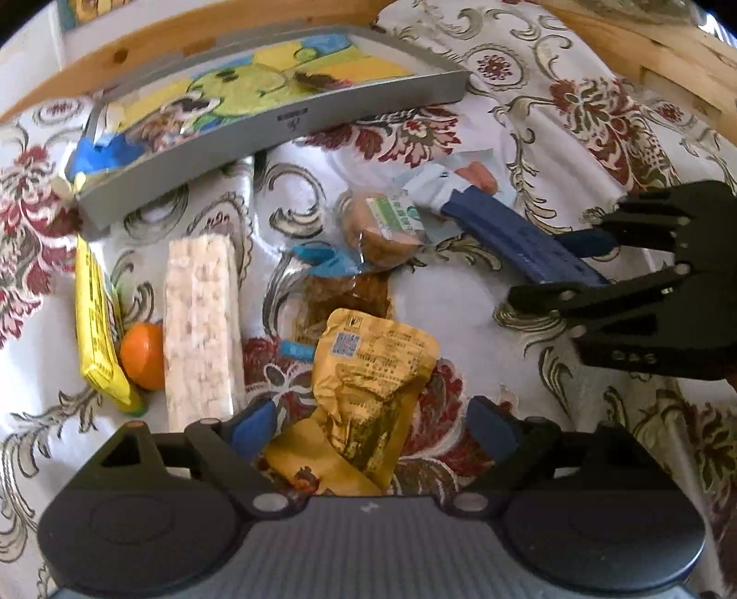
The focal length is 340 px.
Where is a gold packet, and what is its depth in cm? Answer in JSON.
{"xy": [372, 371], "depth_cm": 16.6}
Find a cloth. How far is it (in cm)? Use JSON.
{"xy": [571, 136], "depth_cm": 24.3}
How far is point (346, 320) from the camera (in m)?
0.182
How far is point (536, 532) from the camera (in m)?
0.047
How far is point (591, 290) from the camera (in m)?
0.134
